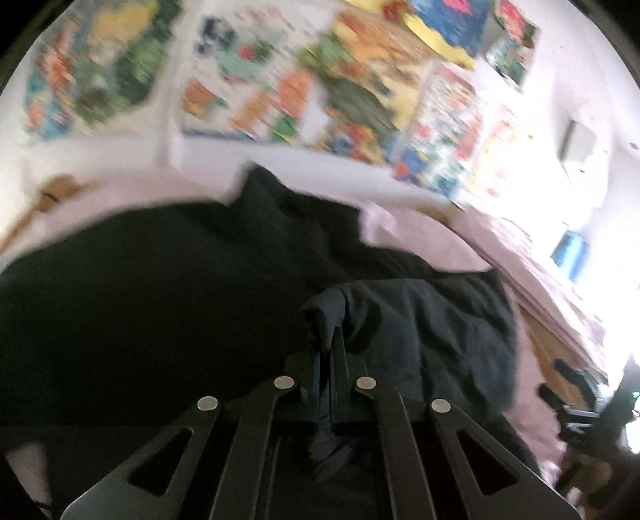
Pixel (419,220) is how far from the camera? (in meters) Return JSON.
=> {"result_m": 0.537}
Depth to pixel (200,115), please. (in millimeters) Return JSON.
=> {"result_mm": 363}
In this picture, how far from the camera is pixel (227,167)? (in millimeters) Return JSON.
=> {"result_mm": 468}
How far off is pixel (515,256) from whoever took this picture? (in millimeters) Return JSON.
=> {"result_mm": 461}
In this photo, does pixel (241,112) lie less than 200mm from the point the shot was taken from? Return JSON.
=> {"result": false}
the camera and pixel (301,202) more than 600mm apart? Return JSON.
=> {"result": false}
